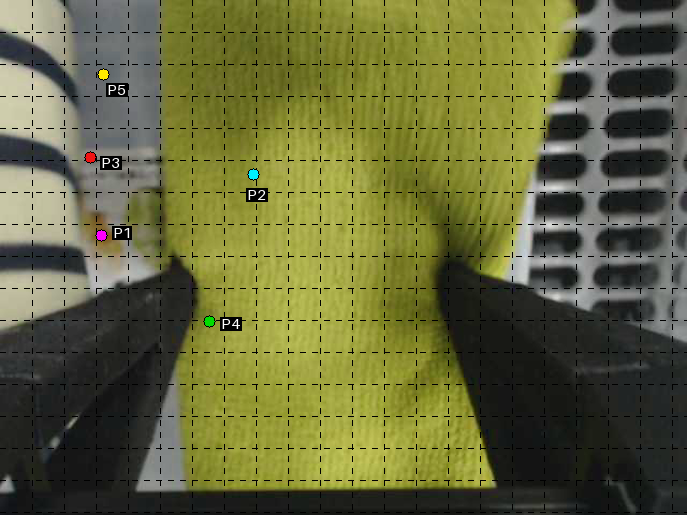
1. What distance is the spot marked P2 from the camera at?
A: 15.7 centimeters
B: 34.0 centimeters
A: 15.7 centimeters
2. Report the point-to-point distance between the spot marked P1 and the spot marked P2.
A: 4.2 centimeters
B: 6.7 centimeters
A: 4.2 centimeters
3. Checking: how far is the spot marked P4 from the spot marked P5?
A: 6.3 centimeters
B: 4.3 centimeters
A: 6.3 centimeters
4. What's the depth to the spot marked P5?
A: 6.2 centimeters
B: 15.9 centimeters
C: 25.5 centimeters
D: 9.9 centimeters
B: 15.9 centimeters
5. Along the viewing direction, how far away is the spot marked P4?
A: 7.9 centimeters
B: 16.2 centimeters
B: 16.2 centimeters
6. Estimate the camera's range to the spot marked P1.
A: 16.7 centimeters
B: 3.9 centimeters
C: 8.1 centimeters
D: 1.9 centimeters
A: 16.7 centimeters
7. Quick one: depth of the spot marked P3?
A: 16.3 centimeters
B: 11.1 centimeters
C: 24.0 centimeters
A: 16.3 centimeters
